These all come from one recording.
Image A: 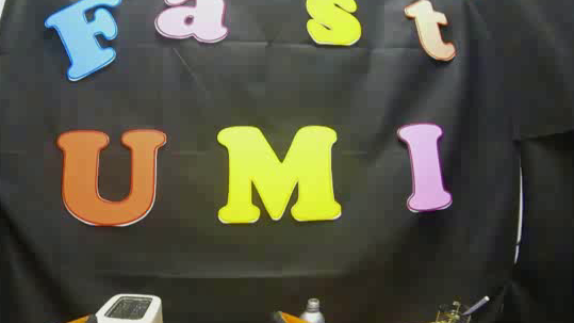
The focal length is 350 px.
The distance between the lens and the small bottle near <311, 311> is 65.2 cm.
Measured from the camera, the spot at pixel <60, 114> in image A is 83.8 cm away.
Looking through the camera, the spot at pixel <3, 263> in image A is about 68.6 cm away.
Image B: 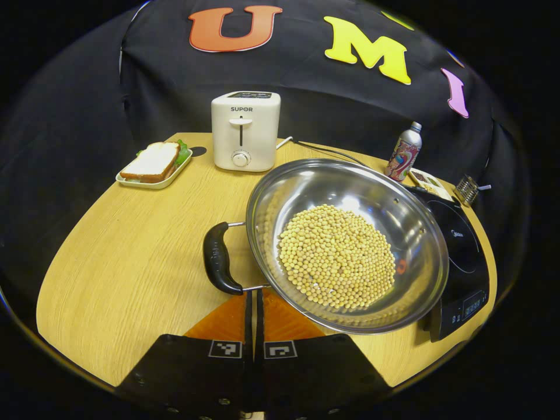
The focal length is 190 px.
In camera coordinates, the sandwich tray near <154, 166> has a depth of 28.0 cm.
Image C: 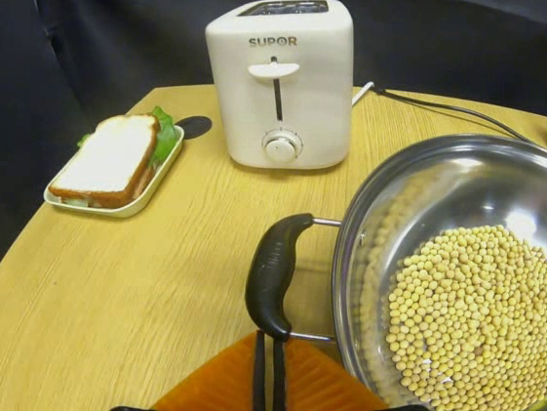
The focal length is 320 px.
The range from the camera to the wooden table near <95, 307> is 20.5 cm.
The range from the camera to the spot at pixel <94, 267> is 23.3 cm.
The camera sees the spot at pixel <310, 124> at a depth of 24.8 cm.
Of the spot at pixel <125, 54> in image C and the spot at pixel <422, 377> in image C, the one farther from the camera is the spot at pixel <125, 54> in image C.
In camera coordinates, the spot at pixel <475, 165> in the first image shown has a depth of 101.1 cm.
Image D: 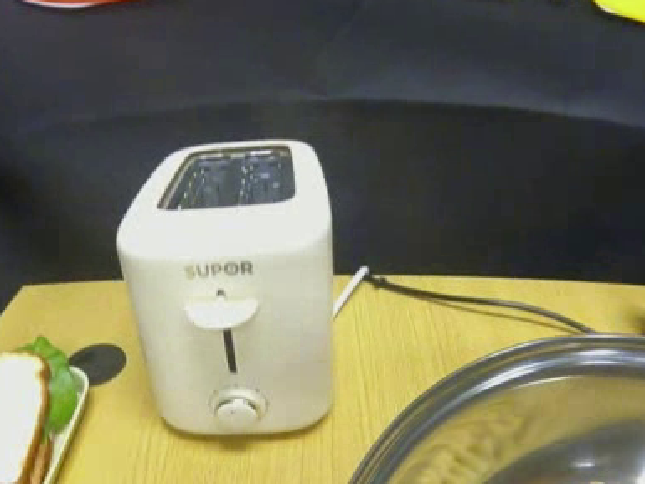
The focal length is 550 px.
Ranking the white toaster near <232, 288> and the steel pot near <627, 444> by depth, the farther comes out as the white toaster.
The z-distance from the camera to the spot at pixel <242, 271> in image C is 22.2 cm.
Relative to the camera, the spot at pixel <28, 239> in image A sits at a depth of 73.0 cm.
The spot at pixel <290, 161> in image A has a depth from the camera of 98.5 cm.
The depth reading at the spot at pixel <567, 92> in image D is 57.7 cm.
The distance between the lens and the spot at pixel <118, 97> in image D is 52.2 cm.
